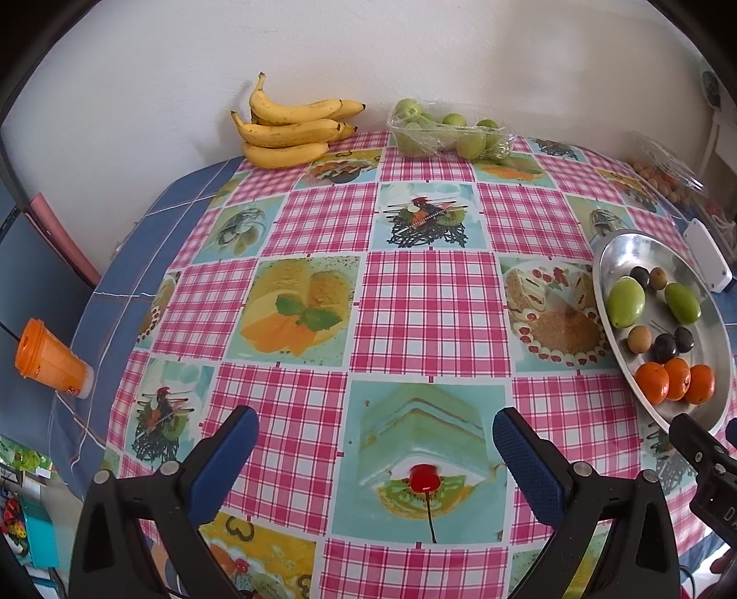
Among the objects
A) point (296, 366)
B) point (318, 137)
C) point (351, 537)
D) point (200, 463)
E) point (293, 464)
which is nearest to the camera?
point (200, 463)

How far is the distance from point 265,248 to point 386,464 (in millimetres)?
261

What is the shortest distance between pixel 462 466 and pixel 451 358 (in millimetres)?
81

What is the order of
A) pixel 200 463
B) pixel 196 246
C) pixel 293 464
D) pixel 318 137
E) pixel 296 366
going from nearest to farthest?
1. pixel 200 463
2. pixel 293 464
3. pixel 296 366
4. pixel 196 246
5. pixel 318 137

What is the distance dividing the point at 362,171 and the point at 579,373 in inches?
14.00

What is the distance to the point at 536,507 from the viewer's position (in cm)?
6.5

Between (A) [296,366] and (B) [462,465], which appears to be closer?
(B) [462,465]

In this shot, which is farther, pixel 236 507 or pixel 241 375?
pixel 241 375

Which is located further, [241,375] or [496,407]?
[241,375]

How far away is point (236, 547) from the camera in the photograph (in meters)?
0.147

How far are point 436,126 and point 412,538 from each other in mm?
454

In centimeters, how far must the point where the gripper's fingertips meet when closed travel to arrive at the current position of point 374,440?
7.0

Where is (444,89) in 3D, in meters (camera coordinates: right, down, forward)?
(0.122, -0.405, 0.352)

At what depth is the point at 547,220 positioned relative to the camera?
26.7 cm

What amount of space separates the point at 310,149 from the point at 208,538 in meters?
0.510

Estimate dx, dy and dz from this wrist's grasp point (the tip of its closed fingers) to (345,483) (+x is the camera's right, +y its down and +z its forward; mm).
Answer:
(-19, 73, 40)

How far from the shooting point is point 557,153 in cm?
34.8

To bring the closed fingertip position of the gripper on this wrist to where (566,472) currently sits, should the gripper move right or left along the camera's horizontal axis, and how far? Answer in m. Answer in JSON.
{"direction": "right", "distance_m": 0.057}

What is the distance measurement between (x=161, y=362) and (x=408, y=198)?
0.341m

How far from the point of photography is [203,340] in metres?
0.250

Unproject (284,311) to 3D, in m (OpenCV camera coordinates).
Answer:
(-0.082, -0.012, 0.253)

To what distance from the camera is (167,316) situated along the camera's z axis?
0.280m

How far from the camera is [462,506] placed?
0.151m

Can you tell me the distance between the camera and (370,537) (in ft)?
0.486

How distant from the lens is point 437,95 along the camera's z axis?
0.362 m

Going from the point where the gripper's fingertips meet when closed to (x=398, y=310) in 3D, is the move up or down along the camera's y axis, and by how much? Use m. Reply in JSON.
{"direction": "up", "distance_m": 0.046}

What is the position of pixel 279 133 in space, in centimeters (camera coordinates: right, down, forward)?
(-15.3, -31.1, 36.5)
